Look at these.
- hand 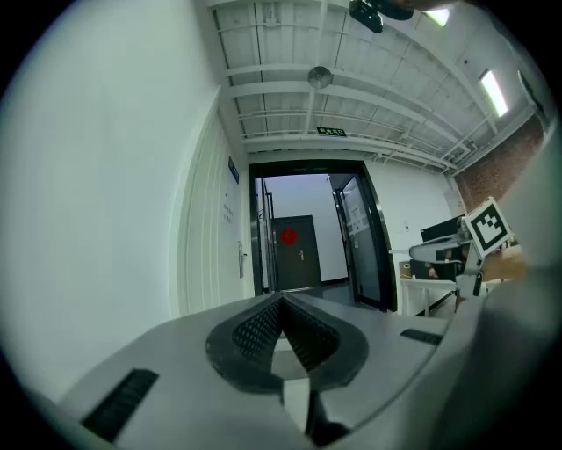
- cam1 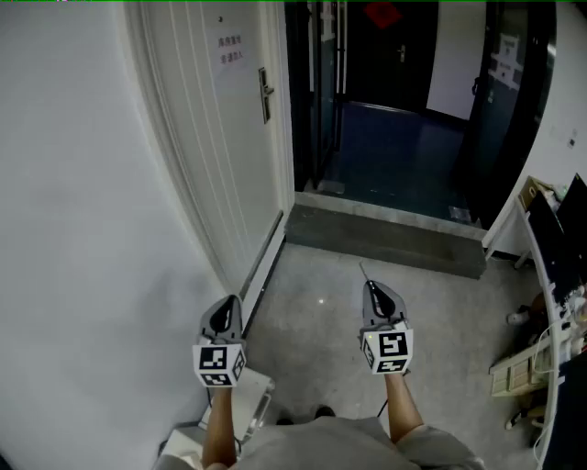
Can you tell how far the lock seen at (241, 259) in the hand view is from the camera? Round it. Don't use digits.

one hundred sixteen centimetres

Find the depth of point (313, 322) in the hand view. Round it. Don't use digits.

seven centimetres

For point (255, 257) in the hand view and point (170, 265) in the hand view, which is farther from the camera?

point (255, 257) in the hand view

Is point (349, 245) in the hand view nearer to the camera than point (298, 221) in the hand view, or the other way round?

point (349, 245) in the hand view

